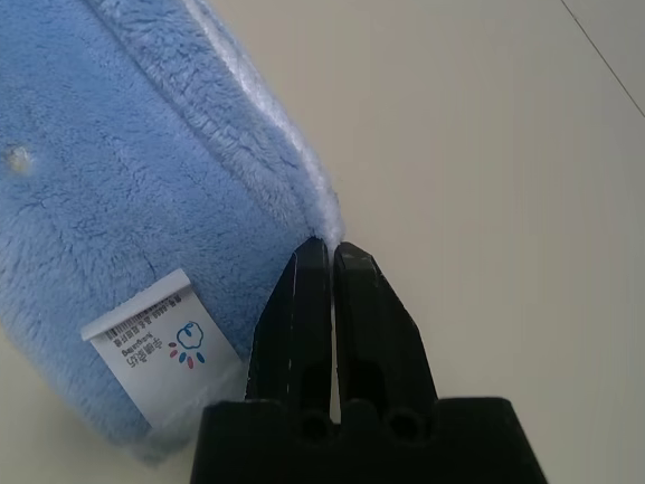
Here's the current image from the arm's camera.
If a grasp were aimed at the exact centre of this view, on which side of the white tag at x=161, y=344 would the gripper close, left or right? right
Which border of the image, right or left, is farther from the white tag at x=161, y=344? right
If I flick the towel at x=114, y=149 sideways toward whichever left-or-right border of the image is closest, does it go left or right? left
